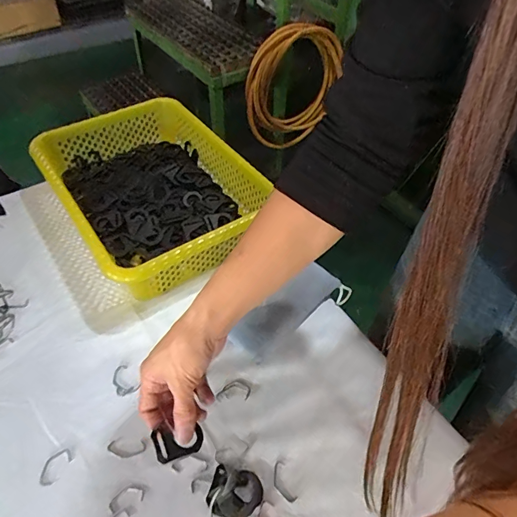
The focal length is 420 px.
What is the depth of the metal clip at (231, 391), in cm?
47.7
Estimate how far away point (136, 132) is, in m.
0.595
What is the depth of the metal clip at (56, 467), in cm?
42.5
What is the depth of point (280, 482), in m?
0.416
